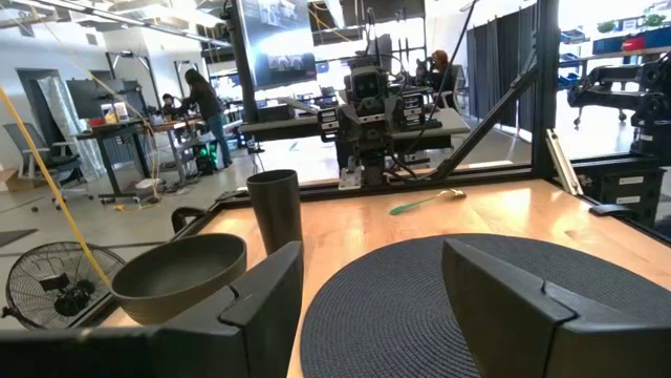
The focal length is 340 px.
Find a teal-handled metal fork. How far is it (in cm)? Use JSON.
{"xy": [457, 193], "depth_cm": 69.0}
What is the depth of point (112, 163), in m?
4.717
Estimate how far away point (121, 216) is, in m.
3.803
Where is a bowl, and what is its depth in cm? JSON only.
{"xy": [175, 274], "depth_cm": 44.7}
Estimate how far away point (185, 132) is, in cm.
495.9
